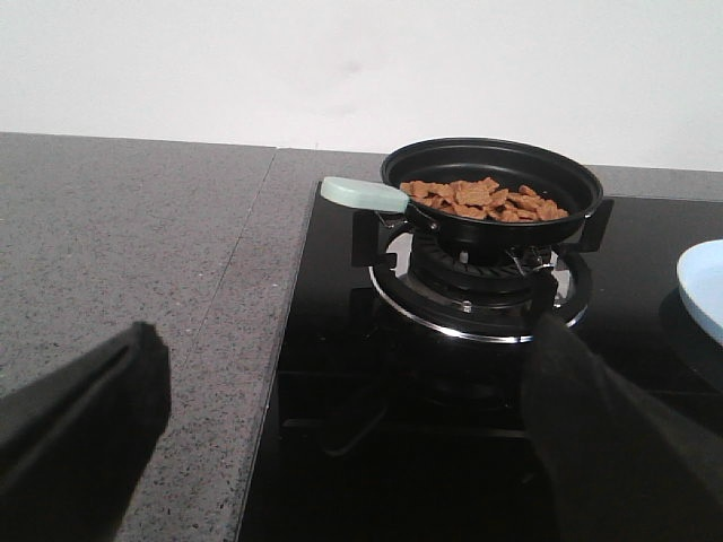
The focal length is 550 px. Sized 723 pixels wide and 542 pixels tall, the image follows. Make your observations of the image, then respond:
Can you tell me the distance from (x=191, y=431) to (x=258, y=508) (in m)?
0.067

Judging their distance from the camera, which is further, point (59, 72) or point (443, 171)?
point (59, 72)

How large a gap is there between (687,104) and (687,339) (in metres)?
0.375

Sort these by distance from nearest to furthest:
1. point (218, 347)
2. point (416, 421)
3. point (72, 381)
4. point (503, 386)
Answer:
point (72, 381)
point (416, 421)
point (503, 386)
point (218, 347)

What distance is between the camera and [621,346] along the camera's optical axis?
1.293 ft

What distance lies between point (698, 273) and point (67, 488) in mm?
505

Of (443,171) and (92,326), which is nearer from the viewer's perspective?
(92,326)

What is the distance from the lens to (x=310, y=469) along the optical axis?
297 mm

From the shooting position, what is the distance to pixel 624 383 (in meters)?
0.081

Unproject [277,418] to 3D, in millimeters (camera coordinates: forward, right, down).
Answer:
(325, -50, 101)

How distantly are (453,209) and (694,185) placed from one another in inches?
15.91

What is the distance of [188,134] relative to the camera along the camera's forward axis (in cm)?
69.0

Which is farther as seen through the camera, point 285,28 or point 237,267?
point 285,28

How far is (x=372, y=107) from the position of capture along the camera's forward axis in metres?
0.667

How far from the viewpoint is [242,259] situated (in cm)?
47.5

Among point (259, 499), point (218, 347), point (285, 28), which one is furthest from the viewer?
point (285, 28)

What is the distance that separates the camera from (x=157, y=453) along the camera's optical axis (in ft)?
0.979

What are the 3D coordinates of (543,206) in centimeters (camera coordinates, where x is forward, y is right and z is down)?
(42.2, 13.8, -3.0)

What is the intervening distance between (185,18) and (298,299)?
0.382 meters

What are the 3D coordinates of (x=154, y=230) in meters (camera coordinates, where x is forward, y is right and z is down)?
(0.508, -0.190, -0.014)

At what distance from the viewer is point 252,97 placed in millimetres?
663

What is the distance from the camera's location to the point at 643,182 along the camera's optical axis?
655 mm

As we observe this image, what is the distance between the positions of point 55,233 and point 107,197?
7.6cm
